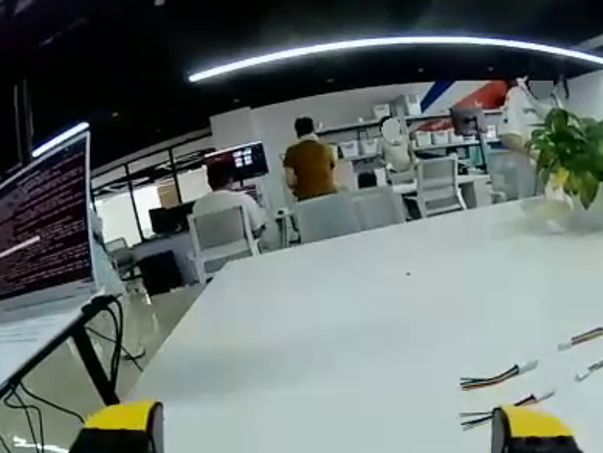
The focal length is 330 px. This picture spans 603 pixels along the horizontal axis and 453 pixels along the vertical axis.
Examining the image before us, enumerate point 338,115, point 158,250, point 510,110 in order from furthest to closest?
1. point 338,115
2. point 158,250
3. point 510,110

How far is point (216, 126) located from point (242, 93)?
0.692m

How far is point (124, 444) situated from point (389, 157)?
4.707 metres

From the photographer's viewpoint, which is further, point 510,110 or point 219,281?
point 510,110

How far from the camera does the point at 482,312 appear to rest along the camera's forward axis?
0.408 m

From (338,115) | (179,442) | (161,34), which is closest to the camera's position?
(179,442)

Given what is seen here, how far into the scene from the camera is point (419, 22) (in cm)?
338.7

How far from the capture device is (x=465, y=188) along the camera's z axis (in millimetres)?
3160

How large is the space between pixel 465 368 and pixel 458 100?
19.648 ft

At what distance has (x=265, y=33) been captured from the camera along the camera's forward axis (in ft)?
10.946

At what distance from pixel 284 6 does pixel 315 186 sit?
202.4cm

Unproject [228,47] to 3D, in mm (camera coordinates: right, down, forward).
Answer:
(-914, -2175, 3476)

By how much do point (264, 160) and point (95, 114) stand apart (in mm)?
2799

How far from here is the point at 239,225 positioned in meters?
2.345

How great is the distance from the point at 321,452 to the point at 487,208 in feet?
4.085

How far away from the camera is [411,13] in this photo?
3.185 m

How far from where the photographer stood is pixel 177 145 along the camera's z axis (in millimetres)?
5225

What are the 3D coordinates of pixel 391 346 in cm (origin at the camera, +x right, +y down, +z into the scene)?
(11.6, 15.6, 39.4)

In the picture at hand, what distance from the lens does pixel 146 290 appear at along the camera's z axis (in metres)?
4.262

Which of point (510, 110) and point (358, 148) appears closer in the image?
point (510, 110)

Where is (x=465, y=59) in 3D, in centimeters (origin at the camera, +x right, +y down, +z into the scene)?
(282.7, -307.6, 477.1)

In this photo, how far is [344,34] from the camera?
3642 mm

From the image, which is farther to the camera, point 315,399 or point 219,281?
point 219,281
